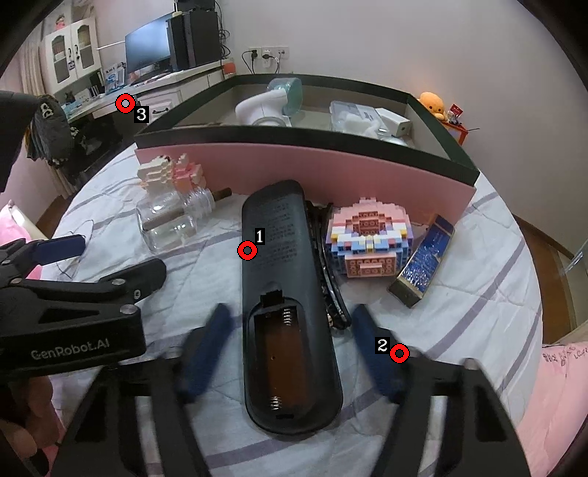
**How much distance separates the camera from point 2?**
approx. 2.8 in

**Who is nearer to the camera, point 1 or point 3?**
point 1

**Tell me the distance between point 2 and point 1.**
approx. 3.9 in

